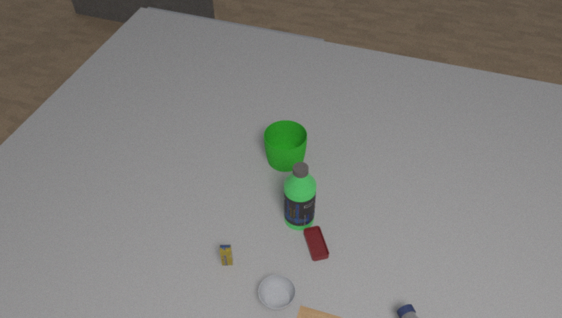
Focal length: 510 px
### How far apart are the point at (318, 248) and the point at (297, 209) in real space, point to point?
0.093 m

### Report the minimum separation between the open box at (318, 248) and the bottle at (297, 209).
0.004 m

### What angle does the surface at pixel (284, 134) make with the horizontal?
85 deg

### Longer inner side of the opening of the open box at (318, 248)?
0.070 m

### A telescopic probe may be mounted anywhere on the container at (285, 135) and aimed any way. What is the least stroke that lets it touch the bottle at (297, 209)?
0.094 m

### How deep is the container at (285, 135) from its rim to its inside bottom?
0.072 m

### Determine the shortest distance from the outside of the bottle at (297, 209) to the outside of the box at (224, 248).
0.134 m

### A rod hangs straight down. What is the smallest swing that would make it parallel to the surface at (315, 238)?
90 deg

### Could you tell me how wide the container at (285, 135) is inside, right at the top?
0.095 m

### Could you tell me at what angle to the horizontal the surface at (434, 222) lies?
0 deg

